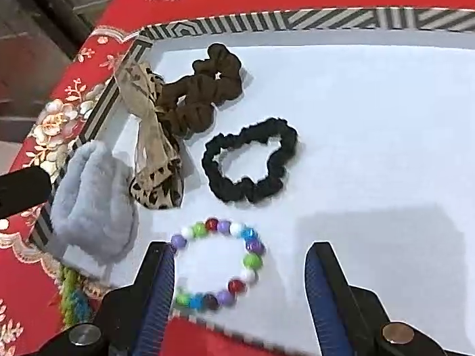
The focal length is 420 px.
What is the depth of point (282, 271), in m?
0.237
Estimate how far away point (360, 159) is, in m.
0.256
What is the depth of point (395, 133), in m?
0.255
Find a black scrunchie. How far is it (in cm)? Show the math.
Location: (264, 131)
Opposite edges: (208, 178), (295, 150)
Apparent size = sqrt((295 - 208)^2 + (178 - 150)^2) = 91 px
Real size ≈ 6.2 cm
Depth = focal length * real size / apparent size = 420 * 6.2 / 91 = 28.6 cm
